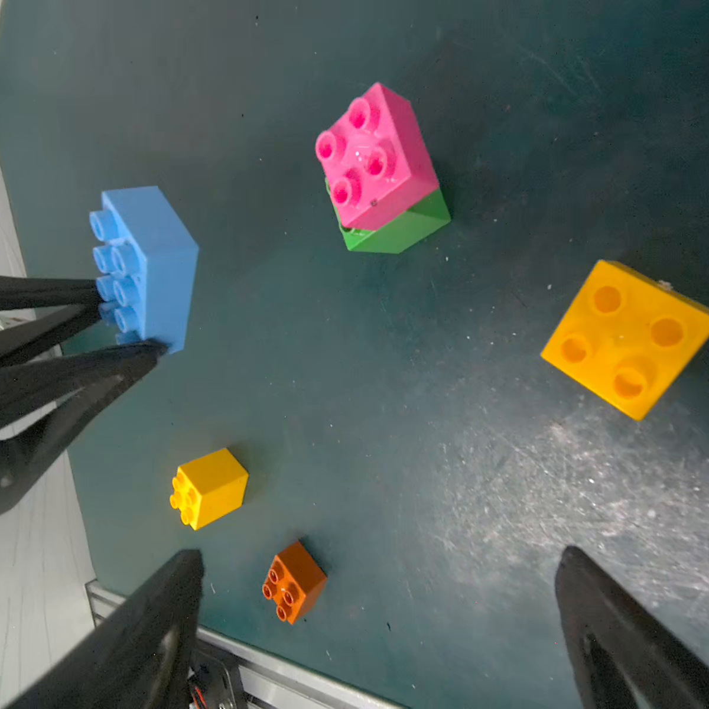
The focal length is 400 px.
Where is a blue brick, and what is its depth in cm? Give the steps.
Pixel: (148, 252)
Opposite edges: (104, 274), (196, 266)
Apparent span = sqrt((196 - 104)^2 + (274 - 266)^2) = 92 px
Real span: about 3.5 cm
Distance = focal length * real span / apparent span = 400 * 3.5 / 92 = 15.2 cm
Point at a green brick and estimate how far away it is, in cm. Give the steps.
Pixel: (428, 215)
Opposite edges: (347, 246), (447, 210)
Apparent span = sqrt((447 - 347)^2 + (246 - 210)^2) = 106 px
Real span: about 4.5 cm
Distance = focal length * real span / apparent span = 400 * 4.5 / 106 = 17.0 cm
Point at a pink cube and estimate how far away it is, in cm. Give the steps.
Pixel: (373, 153)
Opposite edges: (325, 174), (422, 140)
Apparent span = sqrt((422 - 325)^2 + (174 - 140)^2) = 103 px
Real span: about 3.6 cm
Distance = focal length * real span / apparent span = 400 * 3.6 / 103 = 14.0 cm
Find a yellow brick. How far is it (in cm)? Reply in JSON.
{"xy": [628, 335], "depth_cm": 11.1}
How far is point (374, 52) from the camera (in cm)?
19.5
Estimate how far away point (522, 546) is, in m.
0.177
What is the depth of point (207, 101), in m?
0.282
